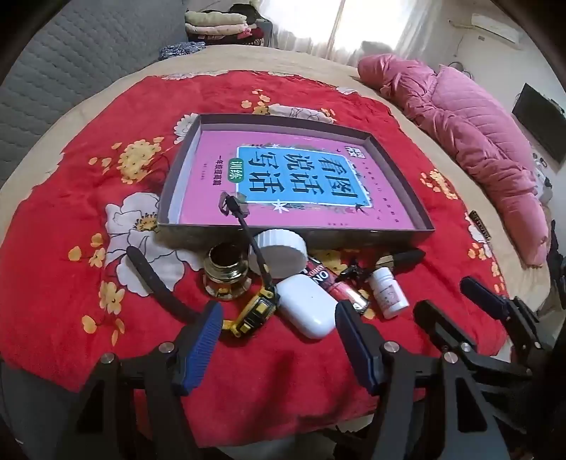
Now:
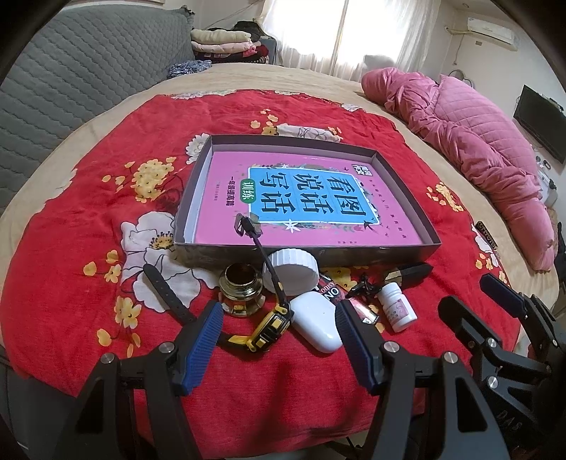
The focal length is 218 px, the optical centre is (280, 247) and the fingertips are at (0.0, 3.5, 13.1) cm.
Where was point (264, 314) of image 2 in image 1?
[249, 298]
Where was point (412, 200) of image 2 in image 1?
[406, 185]
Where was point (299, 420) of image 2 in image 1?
[288, 408]
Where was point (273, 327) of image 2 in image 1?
[258, 312]
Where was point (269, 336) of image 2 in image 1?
[254, 321]
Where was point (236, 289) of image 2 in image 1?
[221, 272]
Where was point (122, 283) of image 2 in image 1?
[106, 267]
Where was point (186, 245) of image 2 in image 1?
[170, 226]
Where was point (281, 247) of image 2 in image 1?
[268, 227]
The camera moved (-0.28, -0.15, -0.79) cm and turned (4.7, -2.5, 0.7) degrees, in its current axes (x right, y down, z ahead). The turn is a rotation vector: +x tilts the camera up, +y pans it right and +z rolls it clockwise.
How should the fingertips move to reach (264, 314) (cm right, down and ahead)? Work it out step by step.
Same point in image 1: (249, 298)
Lens distortion: small
Without the rotation = (249, 298) rotated by (-4.7, 2.5, -0.7) degrees = (259, 317)
Disparity in x = 259 − 264 = -5 px, too small to triangulate
Depth ≈ 18.3 cm
Right of the camera ≈ -1.4 cm
Down from the camera ≈ 5.9 cm
Offset = (right, down, depth) − fingertips = (-1.4, 5.9, 18.3) − (0.0, 3.5, 13.1) = (-1.4, 2.4, 5.2) cm
Between the fingers? no
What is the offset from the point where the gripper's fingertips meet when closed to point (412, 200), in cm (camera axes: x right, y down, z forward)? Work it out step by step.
Same point in image 1: (406, 185)
Lens distortion: too large to triangulate
Depth ≈ 27.5 cm
Right of the camera ≈ 19.6 cm
Down from the camera ≈ -6.9 cm
Offset = (right, down, depth) − fingertips = (19.6, -6.9, 27.5) − (0.0, 3.5, 13.1) = (19.6, -10.4, 14.4) cm
Between the fingers? no
